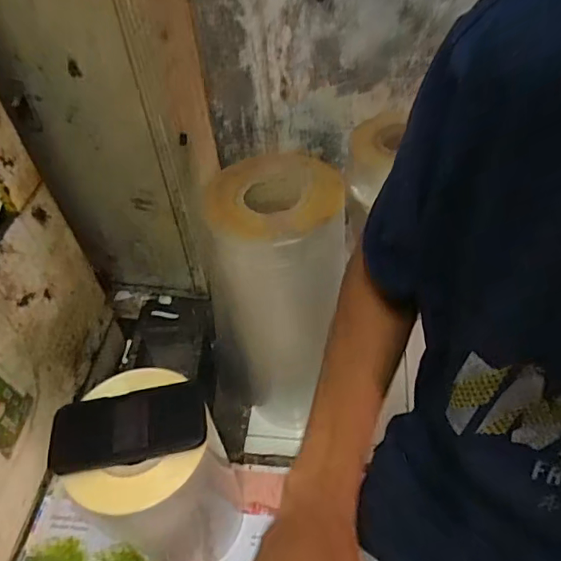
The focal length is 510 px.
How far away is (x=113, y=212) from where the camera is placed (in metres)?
1.066

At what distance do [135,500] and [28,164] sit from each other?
0.522m

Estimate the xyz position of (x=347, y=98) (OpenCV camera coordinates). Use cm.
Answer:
(14.3, -38.9, 109.3)

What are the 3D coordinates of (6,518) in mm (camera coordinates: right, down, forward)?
(-406, 353, 759)

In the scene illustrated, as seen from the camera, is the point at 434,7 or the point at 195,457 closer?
the point at 195,457

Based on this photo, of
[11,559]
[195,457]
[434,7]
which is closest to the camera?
[195,457]

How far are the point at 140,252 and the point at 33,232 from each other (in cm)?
39.8

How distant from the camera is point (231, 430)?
987mm

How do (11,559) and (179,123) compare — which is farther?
(179,123)

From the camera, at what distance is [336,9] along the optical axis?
965mm

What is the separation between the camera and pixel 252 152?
1.221 meters

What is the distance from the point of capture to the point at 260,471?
821 mm

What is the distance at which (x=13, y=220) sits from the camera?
2.461ft

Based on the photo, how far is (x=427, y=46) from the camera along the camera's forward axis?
0.972m

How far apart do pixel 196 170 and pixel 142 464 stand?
61.1cm

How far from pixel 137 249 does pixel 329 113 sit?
0.530 m

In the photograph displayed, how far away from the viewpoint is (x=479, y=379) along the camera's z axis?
0.956 feet

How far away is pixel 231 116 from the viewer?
1.166 meters

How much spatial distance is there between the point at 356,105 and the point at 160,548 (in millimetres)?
912

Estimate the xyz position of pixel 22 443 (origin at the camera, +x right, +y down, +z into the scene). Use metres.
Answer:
(-0.398, 0.253, 0.790)

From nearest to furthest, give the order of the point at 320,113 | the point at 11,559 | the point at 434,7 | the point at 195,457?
the point at 195,457, the point at 11,559, the point at 434,7, the point at 320,113

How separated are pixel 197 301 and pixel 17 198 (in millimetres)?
528

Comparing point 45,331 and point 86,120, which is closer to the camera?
point 45,331
